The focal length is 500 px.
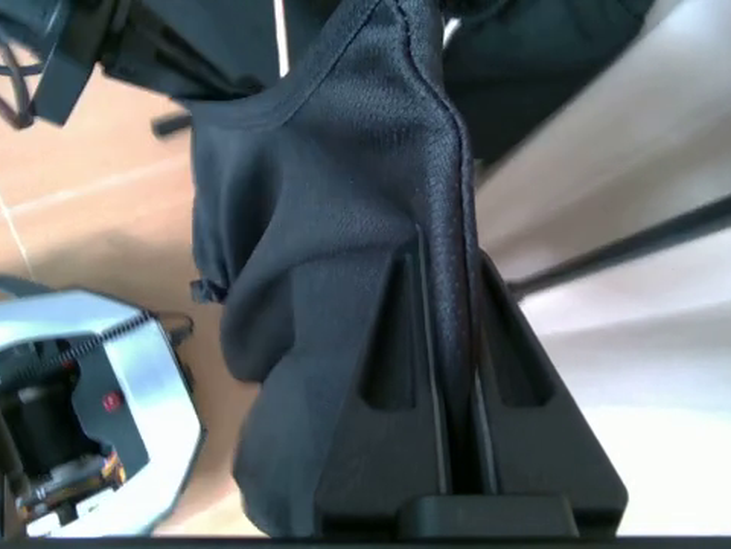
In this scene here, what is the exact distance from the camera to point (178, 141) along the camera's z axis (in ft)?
3.963

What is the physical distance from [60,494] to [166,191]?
65.3 centimetres

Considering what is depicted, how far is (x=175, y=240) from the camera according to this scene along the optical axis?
1.164 m

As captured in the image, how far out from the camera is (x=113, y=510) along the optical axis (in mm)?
880

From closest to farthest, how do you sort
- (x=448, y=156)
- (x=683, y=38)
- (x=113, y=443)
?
(x=448, y=156) < (x=683, y=38) < (x=113, y=443)

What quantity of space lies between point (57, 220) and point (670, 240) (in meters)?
1.187

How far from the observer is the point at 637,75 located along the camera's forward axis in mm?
455

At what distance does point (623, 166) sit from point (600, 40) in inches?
6.40

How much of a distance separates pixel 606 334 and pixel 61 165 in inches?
46.03

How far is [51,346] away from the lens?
870 mm

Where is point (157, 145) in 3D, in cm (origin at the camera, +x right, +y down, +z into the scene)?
(-48.9, -30.4, 119.2)

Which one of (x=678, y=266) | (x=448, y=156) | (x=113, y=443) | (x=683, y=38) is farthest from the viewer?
(x=113, y=443)

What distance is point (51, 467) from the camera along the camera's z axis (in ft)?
2.810

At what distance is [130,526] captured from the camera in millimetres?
892

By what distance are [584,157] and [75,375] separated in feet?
2.922

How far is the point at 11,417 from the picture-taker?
2.811 feet

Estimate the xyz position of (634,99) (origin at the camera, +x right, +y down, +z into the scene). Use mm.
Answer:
(272, -176, 474)

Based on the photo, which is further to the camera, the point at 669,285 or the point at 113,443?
the point at 113,443

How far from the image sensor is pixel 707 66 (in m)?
0.401

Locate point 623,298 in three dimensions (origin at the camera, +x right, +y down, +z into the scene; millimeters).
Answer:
(365, 34, 665)

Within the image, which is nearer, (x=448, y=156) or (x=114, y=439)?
(x=448, y=156)

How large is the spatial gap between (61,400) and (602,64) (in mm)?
963
